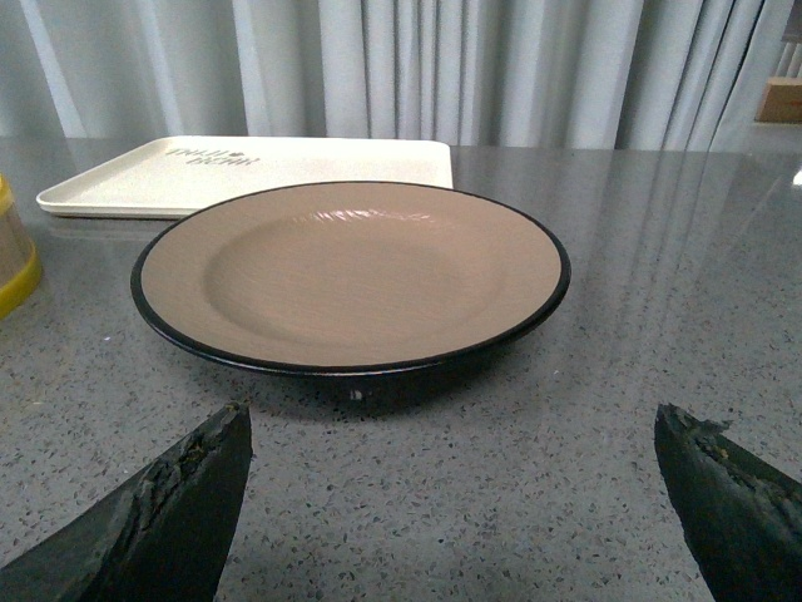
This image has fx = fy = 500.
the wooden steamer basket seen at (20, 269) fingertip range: 335 mm
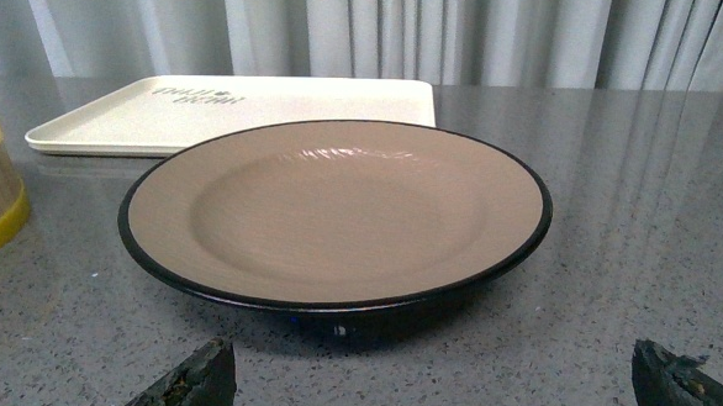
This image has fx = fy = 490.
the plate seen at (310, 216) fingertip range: 216 mm
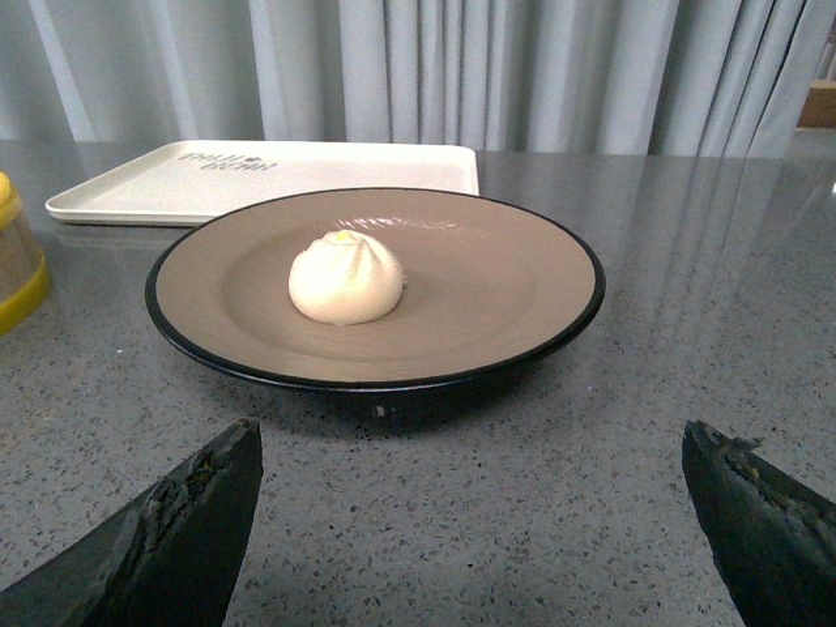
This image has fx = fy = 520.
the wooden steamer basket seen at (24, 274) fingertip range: 329 mm
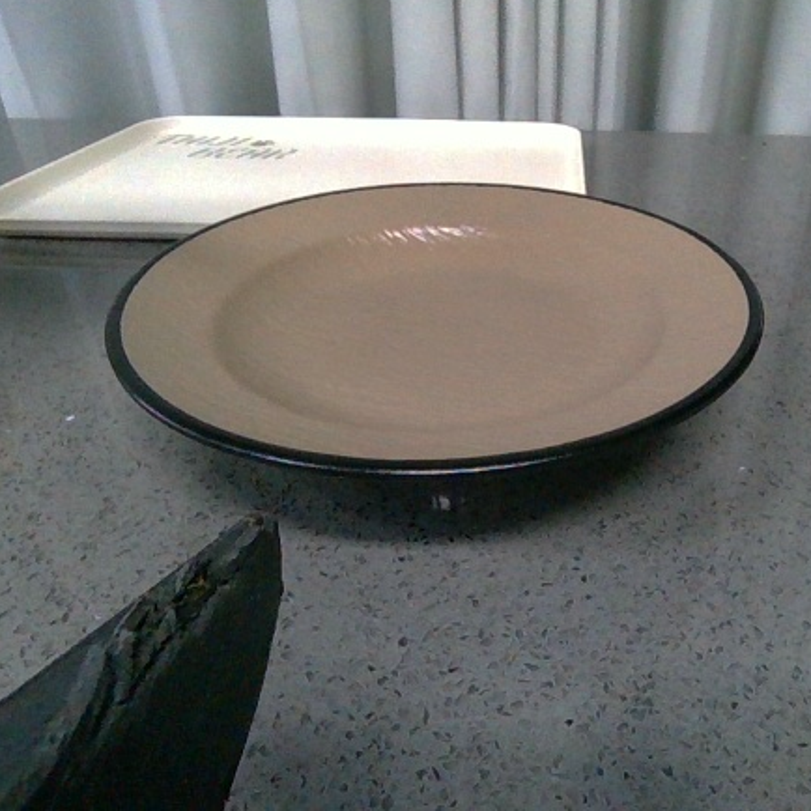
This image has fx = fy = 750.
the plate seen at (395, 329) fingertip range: 216 mm
